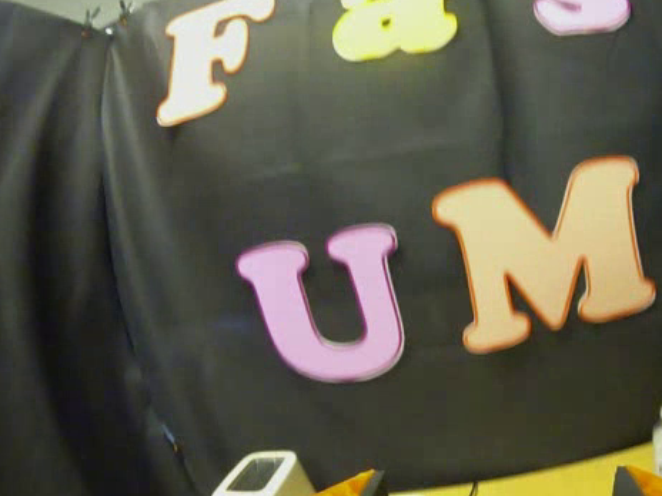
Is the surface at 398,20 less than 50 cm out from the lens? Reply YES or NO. NO
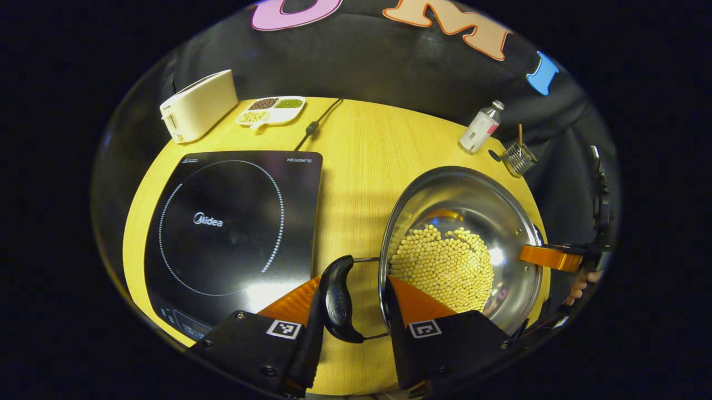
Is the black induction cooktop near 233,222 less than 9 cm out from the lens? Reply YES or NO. NO
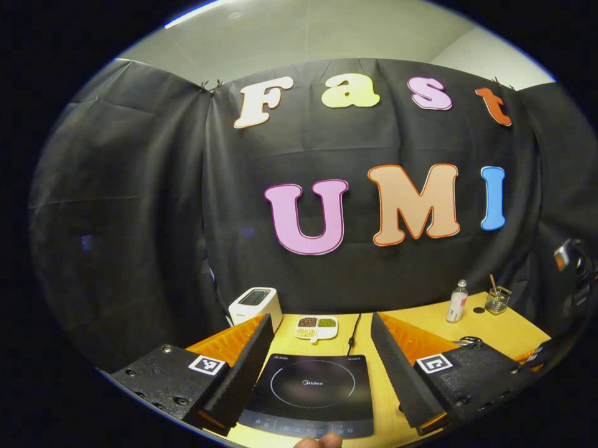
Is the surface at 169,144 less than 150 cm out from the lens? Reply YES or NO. YES
